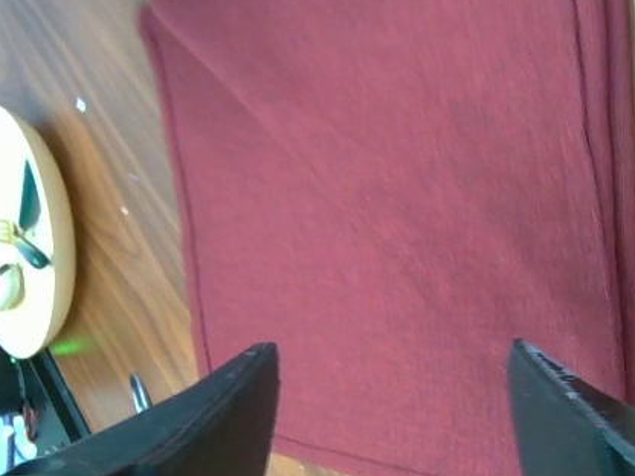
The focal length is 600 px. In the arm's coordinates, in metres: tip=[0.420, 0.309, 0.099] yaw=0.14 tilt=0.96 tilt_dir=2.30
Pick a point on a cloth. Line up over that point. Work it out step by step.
Cloth: pixel (396, 86)
Spot straight below the gripper: (536, 311)
Offset right in the image: about -0.061 m
Offset up in the image: about 0.083 m
Image right, in the arm's axes = (cos(yaw), sin(yaw)) = (cos(0.14), sin(0.14)) = (0.990, 0.140)
Image up, in the arm's axes = (-sin(yaw), cos(yaw)) = (-0.140, 0.990)
Move = offset right * image right + offset up * image up = -0.061 * (0.990, 0.140) + 0.083 * (-0.140, 0.990) = (-0.072, 0.074) m
New position = tip + move = (0.420, 0.309) + (-0.072, 0.074) = (0.348, 0.383) m
Distance to move = sqrt((-0.072)^2 + 0.074^2) = 0.103 m
Lined up before moving (within 0.02 m)? 0.103 >= 0.02, so no
